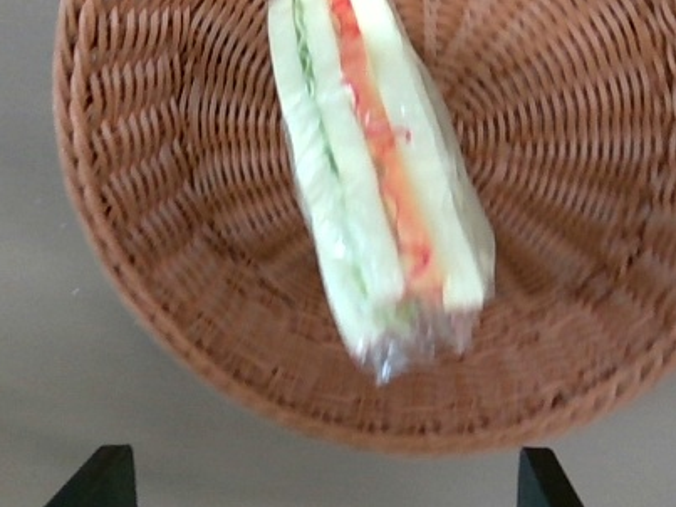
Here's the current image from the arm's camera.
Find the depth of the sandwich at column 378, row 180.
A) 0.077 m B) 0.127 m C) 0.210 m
C
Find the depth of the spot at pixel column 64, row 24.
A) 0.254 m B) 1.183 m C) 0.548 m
A
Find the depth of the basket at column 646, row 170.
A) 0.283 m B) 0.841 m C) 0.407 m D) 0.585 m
A
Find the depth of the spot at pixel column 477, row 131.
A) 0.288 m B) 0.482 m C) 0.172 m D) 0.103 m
A
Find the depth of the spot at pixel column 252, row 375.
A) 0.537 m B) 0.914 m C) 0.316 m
C
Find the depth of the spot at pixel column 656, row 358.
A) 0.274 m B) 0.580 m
A
